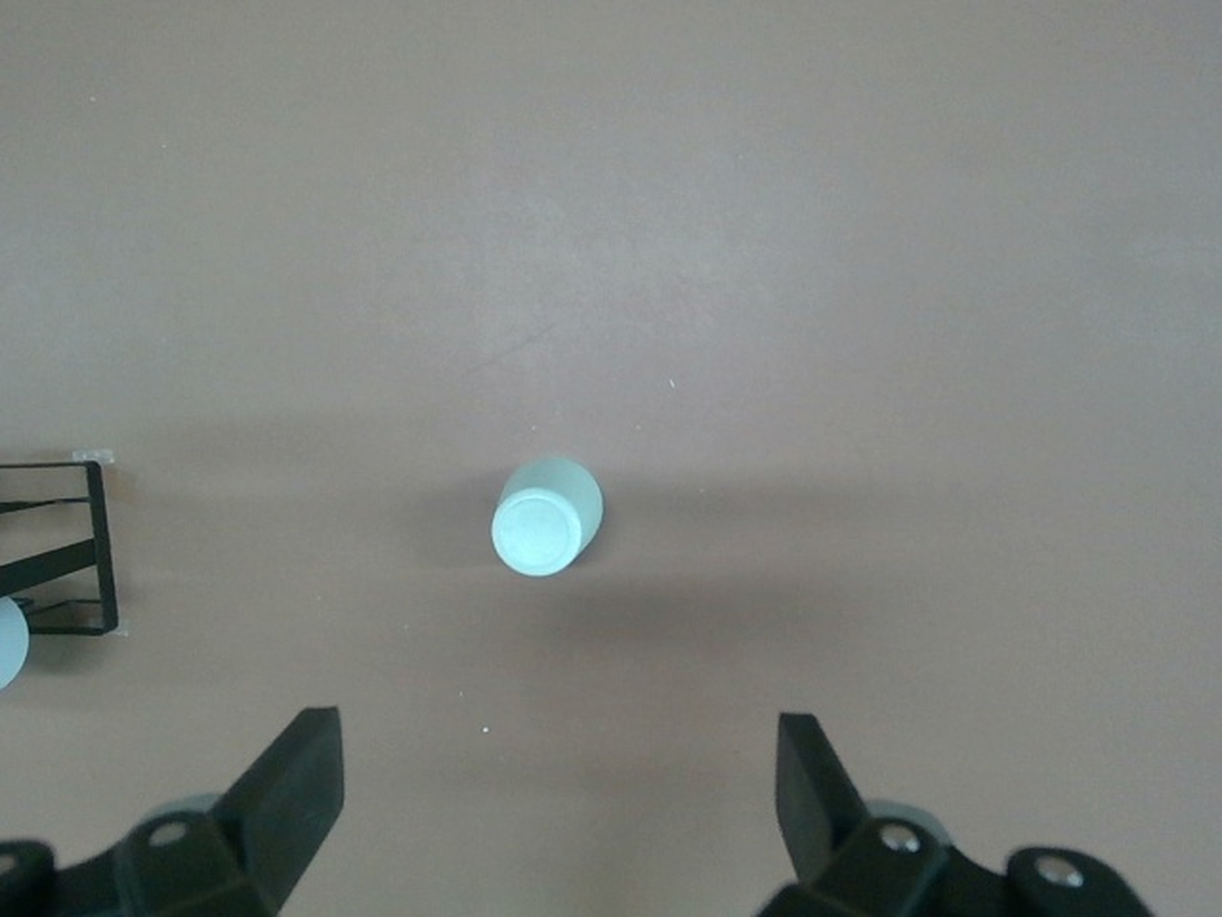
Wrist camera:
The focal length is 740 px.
[request] Compared to 16 centimetres, is the light blue cup at 548,514 wider? (yes/no)
[reply] no
[request] Depth to the light blue cup at 548,514, please. (in cm)
[reply] 45.7 centimetres
